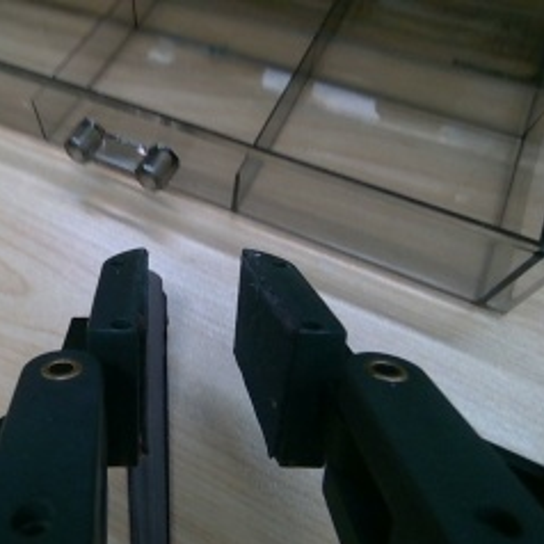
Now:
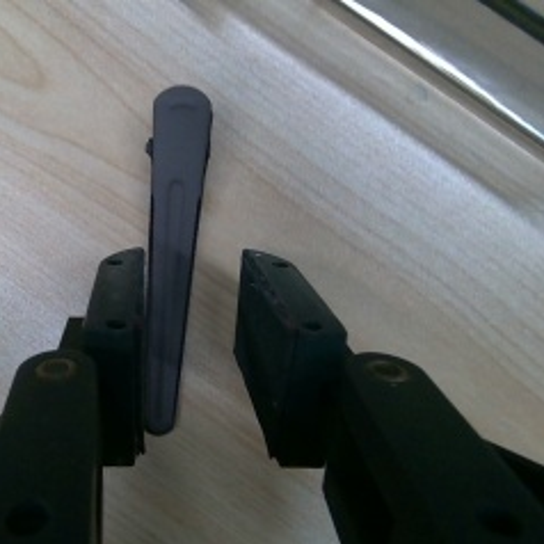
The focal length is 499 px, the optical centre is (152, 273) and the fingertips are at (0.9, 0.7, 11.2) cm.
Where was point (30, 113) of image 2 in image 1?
[16, 313]
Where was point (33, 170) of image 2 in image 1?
[16, 357]
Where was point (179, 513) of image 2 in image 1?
out of view
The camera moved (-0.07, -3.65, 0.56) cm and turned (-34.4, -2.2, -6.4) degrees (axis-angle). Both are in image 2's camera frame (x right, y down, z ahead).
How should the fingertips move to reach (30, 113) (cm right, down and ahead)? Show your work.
In image 1: (16, 313)
Lens distortion: small
Without the rotation = (16, 313) rotated by (34.4, 2.2, 6.4) degrees = (32, -29)
Parallax in y = -29 - 113 = -142 px
Pixels from centre = -29 - 273 = -302 px
Depth = (focal length * move down - pixels from centre * move ahead) / parallax = (499 * (-3.65) - (-302) * 0.56) / (-142) = (-1821.35 - (-169.12)) / (-142) = -1652.23 / (-142) = 11.6 cm
Right of the camera = (x - centre x) * depth / focal length = (30 - 152) * 11.6 / 499 = -2.8 cm
Down from the camera = (y - centre y) * depth / focal length = (113 - 273) * 11.6 / 499 = -3.7 cm
Offset = (right, down, depth) - fingertips = (-2.8, -3.7, 11.6) - (0.9, 0.7, 11.2) = (-3.7, -4.4, 0.4) cm
If I closed now, would that point be between the fingertips? no
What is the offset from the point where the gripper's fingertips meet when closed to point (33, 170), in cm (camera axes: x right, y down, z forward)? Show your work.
In image 1: (16, 357)
Lens distortion: small
Without the rotation = (16, 357) rotated by (34.4, 2.2, 6.4) degrees = (34, 26)
Parallax in y = 26 - 170 = -144 px
Pixels from centre = 26 - 273 = -247 px
Depth = (focal length * move down - pixels from centre * move ahead) / parallax = (499 * (-3.65) - (-247) * 0.56) / (-144) = (-1821.35 - (-138.32)) / (-144) = -1683.03 / (-144) = 11.7 cm
Right of the camera = (x - centre x) * depth / focal length = (33 - 152) * 11.7 / 499 = -2.8 cm
Down from the camera = (y - centre y) * depth / focal length = (170 - 273) * 11.7 / 499 = -2.4 cm
Offset = (right, down, depth) - fingertips = (-2.8, -2.4, 11.7) - (0.9, 0.7, 11.2) = (-3.7, -3.1, 0.5) cm
If I closed now, would that point be between the fingertips? no
